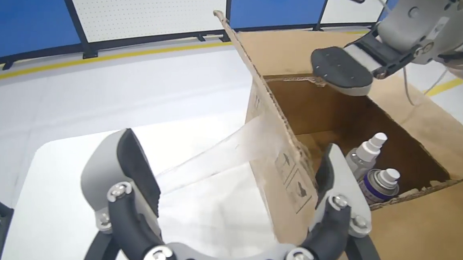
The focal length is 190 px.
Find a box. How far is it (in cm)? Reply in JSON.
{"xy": [427, 233], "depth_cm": 15.4}
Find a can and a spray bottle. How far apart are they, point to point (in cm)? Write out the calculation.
Can: at (373, 189), depth ≈ 26.7 cm
Spray bottle: at (361, 159), depth ≈ 29.1 cm
Offset in the image plane ≈ 3.9 cm
Depth offset = 29.1 − 26.7 = 2.4 cm
Straight-line distance = √(offset in the image plane² + depth offset²) = √(3.9² + 2.4²) = 4.6 cm
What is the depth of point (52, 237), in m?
0.274
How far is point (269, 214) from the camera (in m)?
0.324
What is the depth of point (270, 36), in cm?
38.0
